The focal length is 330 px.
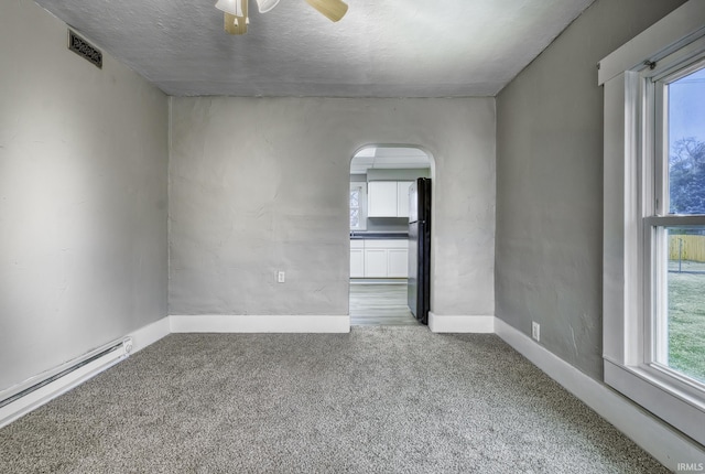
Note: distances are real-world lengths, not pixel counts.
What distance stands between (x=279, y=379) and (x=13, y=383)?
1345mm

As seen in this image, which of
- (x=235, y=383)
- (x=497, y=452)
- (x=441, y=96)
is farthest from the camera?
(x=441, y=96)

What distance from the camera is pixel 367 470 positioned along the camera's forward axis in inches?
50.7

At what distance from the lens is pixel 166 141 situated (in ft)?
10.2

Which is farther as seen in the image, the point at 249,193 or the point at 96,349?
the point at 249,193

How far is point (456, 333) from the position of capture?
10.2 feet

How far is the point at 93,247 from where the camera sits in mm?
2225

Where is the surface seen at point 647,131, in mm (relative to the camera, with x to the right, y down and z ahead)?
(1339, -478, 1497)

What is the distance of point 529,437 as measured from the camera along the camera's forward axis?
1511 millimetres

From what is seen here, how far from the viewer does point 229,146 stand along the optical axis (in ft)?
10.3

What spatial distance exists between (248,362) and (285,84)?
89.9 inches

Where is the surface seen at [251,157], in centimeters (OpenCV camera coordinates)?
(-96, -76, 314)

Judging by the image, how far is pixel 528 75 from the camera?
2.49 meters

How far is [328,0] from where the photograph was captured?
57.3 inches

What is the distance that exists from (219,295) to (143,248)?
0.78 meters

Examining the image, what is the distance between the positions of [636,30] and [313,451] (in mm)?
2377

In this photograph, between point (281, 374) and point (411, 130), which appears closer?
point (281, 374)

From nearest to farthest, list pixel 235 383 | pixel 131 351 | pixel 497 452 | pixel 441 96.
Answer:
1. pixel 497 452
2. pixel 235 383
3. pixel 131 351
4. pixel 441 96

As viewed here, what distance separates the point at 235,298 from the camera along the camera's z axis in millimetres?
3160

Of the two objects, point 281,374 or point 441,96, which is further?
point 441,96

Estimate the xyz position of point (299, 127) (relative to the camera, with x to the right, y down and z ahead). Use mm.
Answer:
(-510, -1046, 3145)

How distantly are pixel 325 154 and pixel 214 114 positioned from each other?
3.67 feet

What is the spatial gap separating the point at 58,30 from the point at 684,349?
3608 mm
